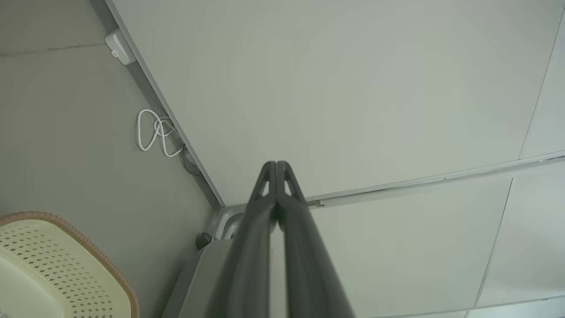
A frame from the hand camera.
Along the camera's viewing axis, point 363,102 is 689 mm out.
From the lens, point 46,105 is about 440 mm away.
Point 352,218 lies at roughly 946 mm from the camera.
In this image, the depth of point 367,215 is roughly 930 mm.
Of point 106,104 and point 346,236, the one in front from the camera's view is point 106,104.
